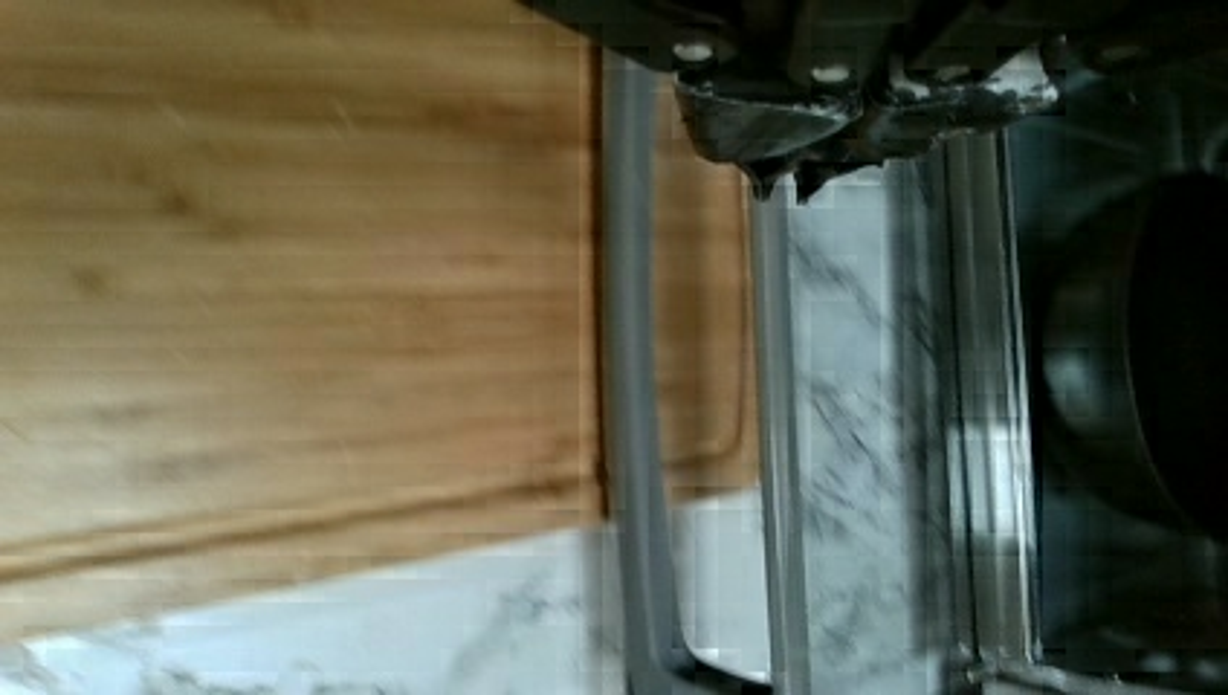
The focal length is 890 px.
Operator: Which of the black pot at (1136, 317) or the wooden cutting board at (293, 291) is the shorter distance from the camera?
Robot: wooden cutting board
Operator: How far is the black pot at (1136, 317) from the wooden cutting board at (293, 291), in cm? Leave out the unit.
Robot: 32.3
